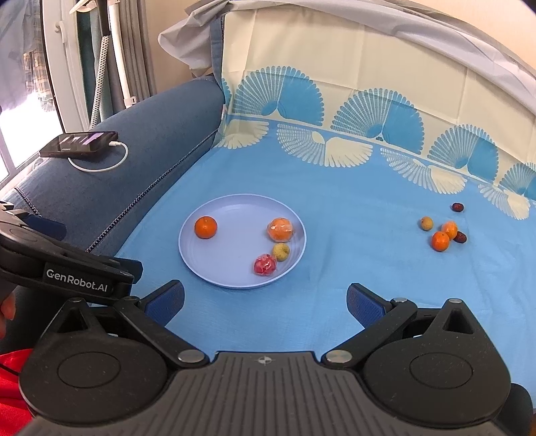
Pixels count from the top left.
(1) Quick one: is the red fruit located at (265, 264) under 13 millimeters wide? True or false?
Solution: False.
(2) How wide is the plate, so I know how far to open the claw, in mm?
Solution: About 199 millimeters.
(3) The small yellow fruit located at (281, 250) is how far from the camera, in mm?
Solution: About 370 millimeters.
